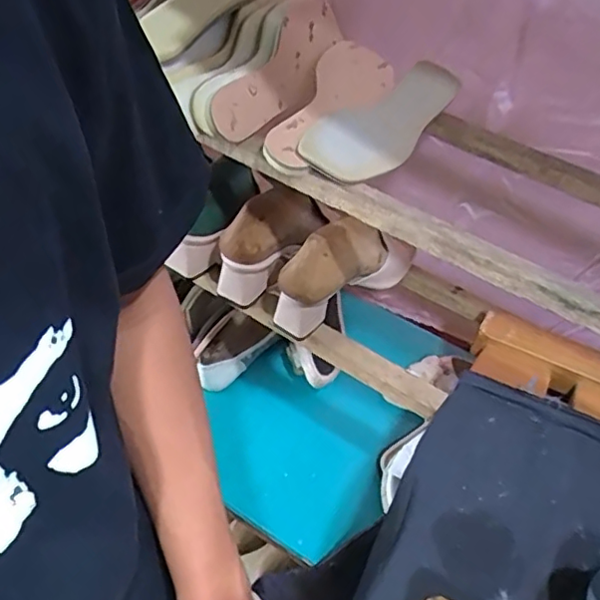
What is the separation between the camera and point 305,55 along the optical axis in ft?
2.129

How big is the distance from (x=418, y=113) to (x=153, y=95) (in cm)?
36.3

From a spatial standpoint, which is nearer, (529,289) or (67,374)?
(67,374)

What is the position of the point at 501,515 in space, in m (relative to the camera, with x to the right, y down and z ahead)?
(0.185, 0.198, 0.549)

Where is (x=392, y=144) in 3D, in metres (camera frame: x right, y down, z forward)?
(0.094, -0.159, 0.611)

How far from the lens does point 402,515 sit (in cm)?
55.2

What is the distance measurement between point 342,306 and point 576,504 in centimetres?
55.4

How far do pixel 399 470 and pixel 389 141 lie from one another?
0.424 metres

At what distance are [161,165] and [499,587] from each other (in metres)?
0.436

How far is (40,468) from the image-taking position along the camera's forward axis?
0.275m

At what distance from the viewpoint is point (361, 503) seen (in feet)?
2.684

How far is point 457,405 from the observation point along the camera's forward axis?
63.1 cm

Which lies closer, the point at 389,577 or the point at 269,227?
the point at 389,577

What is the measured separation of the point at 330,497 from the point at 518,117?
64.9 cm

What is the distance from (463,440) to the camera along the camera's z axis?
604 millimetres

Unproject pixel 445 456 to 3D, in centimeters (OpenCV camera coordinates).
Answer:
(14.2, 15.4, 58.7)

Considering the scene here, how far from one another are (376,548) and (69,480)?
341 millimetres

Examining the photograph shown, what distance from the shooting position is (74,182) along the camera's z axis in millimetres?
252

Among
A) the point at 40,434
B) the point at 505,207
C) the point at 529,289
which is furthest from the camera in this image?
the point at 505,207

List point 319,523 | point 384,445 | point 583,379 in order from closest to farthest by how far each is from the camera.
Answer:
point 583,379 → point 319,523 → point 384,445

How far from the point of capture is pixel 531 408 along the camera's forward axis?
623mm

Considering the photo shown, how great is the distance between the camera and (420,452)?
1.955 ft
